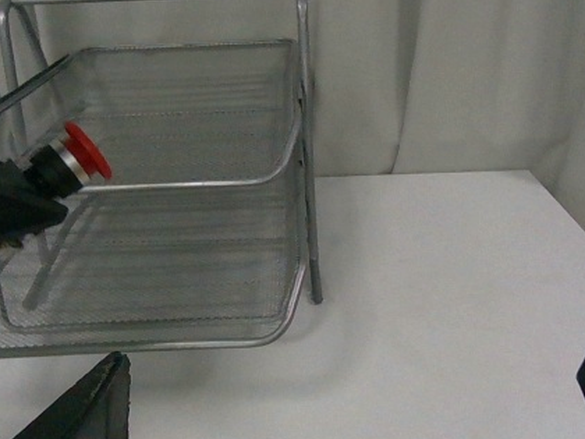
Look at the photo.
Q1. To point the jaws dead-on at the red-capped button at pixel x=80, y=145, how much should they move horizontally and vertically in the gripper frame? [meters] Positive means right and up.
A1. (-0.122, -0.041)

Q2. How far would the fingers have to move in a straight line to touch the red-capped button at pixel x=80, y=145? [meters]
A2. 0.243

